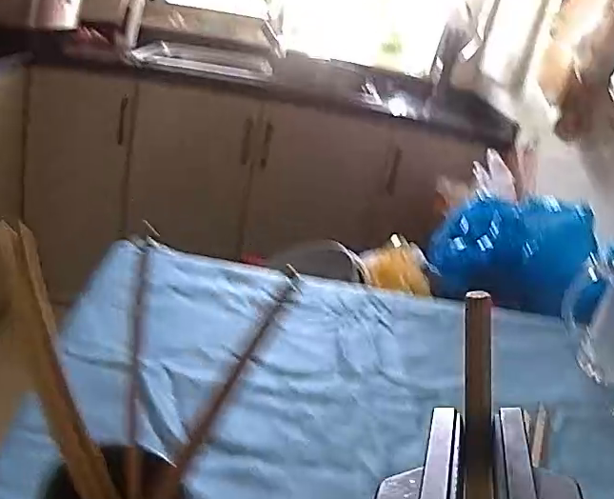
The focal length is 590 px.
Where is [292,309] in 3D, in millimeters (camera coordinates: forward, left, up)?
(671, 17, -67)

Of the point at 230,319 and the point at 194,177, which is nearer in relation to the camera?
the point at 230,319

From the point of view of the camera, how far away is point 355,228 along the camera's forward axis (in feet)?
5.588

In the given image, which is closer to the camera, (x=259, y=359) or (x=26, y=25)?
(x=259, y=359)

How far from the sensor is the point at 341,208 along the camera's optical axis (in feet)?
5.509

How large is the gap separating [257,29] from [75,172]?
0.861 metres

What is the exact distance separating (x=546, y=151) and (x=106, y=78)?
1212mm

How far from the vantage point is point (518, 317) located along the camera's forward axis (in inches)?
29.94

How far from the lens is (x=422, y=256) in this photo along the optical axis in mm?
1116

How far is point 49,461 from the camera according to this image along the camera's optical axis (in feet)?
1.291

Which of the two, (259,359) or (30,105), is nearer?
(259,359)

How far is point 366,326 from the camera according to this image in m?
0.666

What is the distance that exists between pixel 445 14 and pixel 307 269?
137.8cm

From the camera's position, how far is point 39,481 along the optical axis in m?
0.374

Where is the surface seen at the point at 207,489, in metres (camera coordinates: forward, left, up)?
(0.409, 0.083, -0.173)

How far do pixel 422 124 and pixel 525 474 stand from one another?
1.571 metres

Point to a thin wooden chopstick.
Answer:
(478, 342)

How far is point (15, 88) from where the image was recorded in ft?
4.768
